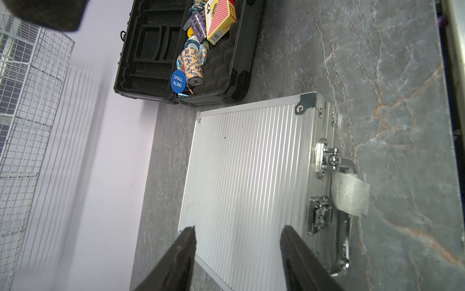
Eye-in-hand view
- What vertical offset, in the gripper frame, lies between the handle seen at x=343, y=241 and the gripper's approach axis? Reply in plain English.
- Should be 2.7 in down.
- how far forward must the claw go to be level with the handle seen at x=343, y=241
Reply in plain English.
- The handle seen at x=343, y=241 is 1.7 in ahead.
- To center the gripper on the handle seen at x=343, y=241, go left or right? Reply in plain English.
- Right.
